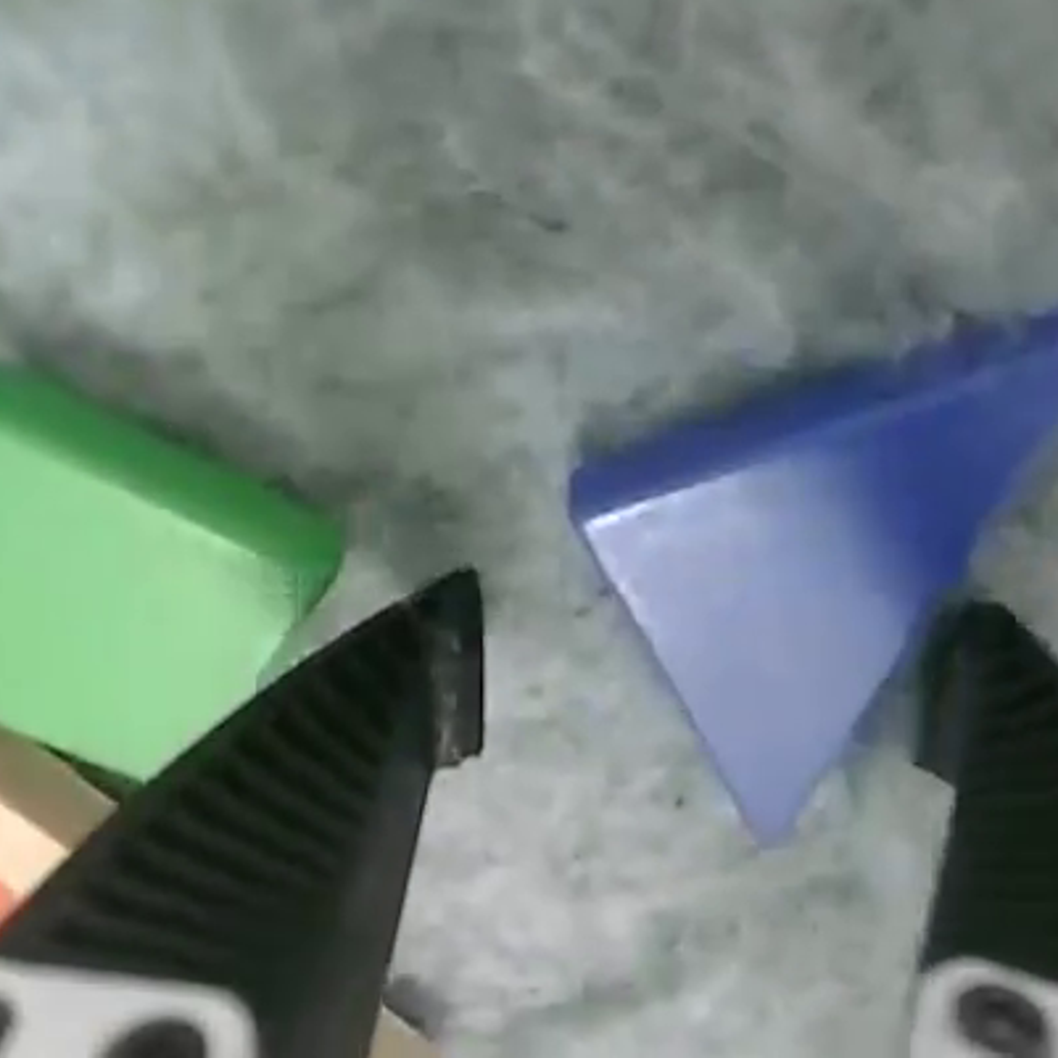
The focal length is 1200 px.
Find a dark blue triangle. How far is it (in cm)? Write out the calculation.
Pixel: (832, 518)
Endpoints: (659, 661), (1052, 434)
Span in pixels = √((1052 - 659)² + (661 - 434)²) = 454 px
Physical span ≈ 4.2 cm
Distance from the camera = focal length × physical span / span in pixels = 1200 × 4.2 / 454 = 11.1 cm
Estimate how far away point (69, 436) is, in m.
0.11
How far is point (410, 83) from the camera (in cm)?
9.4
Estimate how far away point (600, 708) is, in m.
0.13
